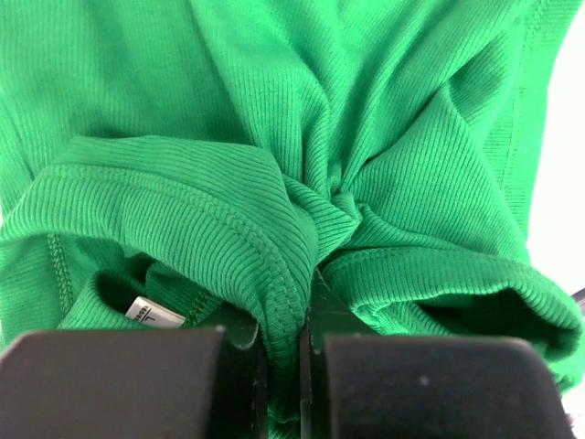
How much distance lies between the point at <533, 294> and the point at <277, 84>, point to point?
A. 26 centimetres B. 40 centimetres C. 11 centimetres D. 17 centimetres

C

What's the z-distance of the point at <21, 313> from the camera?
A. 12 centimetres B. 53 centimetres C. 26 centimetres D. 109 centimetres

A

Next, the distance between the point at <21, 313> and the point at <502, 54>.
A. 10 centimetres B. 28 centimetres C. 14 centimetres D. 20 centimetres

D

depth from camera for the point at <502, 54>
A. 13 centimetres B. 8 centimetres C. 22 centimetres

A

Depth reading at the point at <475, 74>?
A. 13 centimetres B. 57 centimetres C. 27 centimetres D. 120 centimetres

A

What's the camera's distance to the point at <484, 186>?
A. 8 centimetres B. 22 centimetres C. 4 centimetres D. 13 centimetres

D

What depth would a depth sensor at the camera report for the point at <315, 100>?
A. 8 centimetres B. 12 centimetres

B

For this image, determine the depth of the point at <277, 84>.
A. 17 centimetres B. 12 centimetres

B

